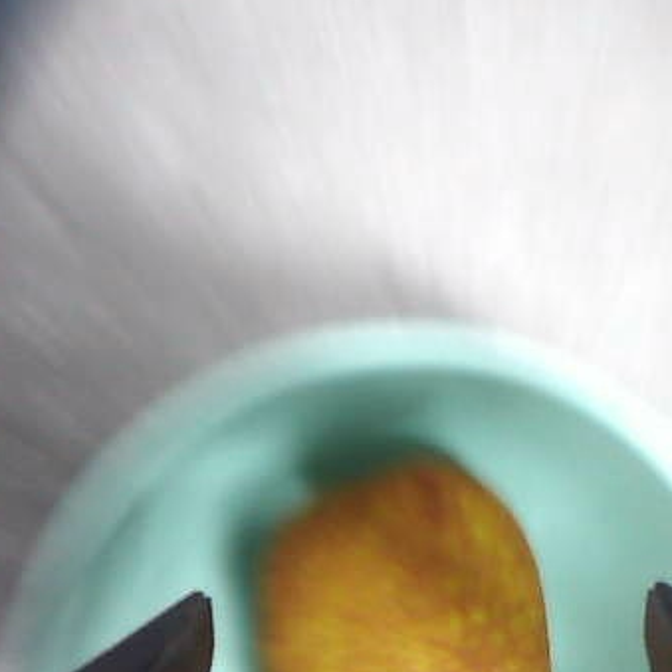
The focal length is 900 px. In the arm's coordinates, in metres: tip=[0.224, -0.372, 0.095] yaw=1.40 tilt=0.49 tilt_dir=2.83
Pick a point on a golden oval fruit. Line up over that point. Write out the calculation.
Golden oval fruit: at (407, 657)
Going straight down, the gripper lands at: (426, 593)
Gap right in the picture ≈ -0.004 m
Gap up in the picture ≈ -0.010 m
Picture right, in the arm's axes = (cos(yaw), sin(yaw)) = (cos(1.40), sin(1.40)) = (0.170, 0.985)
Picture up, in the arm's axes = (-sin(yaw), cos(yaw)) = (-0.985, 0.170)
Move = gap right × picture right + gap up × picture up = -0.004 × (0.170, 0.985) + (-0.010) × (-0.985, 0.170) = (0.009, -0.006) m
New position = tip + move = (0.224, -0.372) + (0.009, -0.006) = (0.233, -0.378) m
Distance to move = √(0.009² + (-0.006)²) = 0.011 m
Lined up before moving (within 0.02 m)? 0.011 < 0.02, so yes
